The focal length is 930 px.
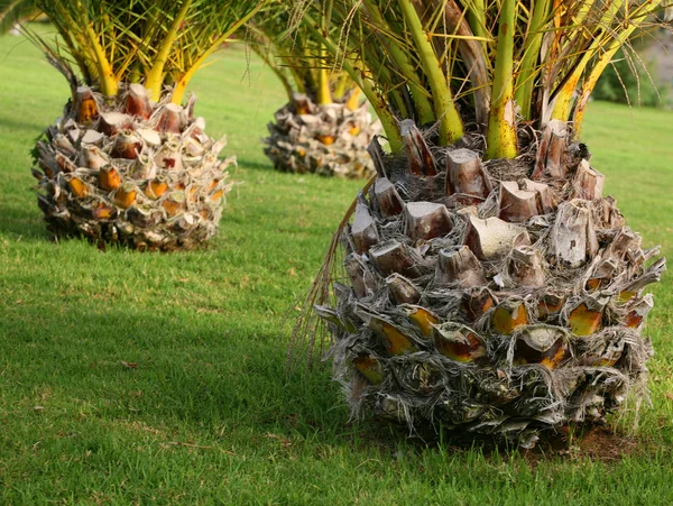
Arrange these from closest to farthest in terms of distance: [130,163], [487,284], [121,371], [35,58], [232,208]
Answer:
1. [487,284]
2. [121,371]
3. [130,163]
4. [232,208]
5. [35,58]

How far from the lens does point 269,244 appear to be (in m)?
7.74

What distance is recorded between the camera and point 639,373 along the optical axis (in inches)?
135

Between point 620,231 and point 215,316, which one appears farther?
point 215,316

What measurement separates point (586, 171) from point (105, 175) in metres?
4.12

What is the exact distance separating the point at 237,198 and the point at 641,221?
16.4ft

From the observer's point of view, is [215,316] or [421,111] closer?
[421,111]

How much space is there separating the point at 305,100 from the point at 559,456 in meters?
9.84

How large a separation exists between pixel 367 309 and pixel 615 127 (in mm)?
27854

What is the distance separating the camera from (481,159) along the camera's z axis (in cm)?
341

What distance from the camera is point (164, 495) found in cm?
305

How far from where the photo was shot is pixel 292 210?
9.81 meters

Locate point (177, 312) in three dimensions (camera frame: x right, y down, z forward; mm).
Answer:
(-932, 349, 5434)

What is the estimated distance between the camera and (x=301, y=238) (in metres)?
8.11

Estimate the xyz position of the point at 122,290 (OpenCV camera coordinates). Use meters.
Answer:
(-1.35, 0.23, 5.86)

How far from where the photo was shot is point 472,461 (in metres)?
3.32

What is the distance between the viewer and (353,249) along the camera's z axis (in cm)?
353

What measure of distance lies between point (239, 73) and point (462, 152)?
2927cm

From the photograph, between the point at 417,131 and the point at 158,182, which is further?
the point at 158,182

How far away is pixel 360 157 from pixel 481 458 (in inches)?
405

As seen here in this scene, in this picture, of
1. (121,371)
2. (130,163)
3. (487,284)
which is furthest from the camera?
(130,163)

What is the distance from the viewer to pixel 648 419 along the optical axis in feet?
12.7

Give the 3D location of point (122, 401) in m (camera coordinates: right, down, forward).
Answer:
(-0.90, 0.62, 3.90)
